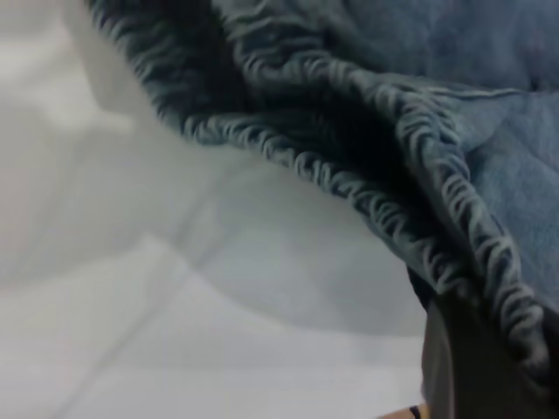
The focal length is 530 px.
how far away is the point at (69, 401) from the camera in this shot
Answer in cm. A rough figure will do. Approximately 25 centimeters.
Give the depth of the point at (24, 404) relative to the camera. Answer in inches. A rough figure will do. Approximately 10 inches.
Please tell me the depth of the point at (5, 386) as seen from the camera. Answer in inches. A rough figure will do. Approximately 10 inches.
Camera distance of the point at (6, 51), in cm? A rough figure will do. Approximately 21 centimeters.
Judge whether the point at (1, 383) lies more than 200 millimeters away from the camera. Yes.
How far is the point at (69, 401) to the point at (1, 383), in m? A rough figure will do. Approximately 0.03 meters.
